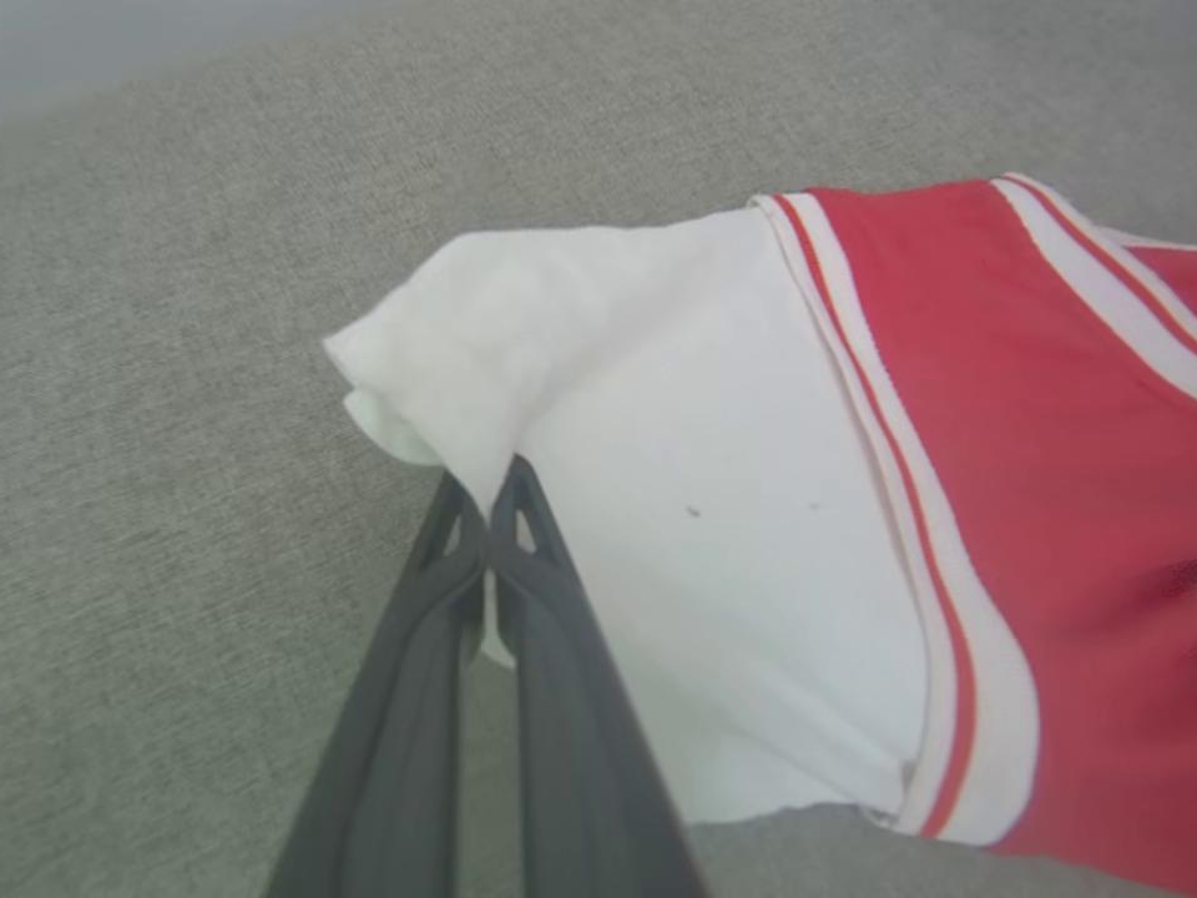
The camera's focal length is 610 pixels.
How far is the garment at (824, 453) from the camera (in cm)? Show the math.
Physical size ~ 15.8 cm
Endpoints: (824, 191), (824, 800)
Apparent size = 800 - 191 = 609 px
Distance = focal length * physical size / apparent size = 610 * 15.8 / 609 = 15.8 cm
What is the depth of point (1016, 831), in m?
0.12
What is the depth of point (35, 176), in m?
0.17
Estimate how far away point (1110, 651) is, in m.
0.13
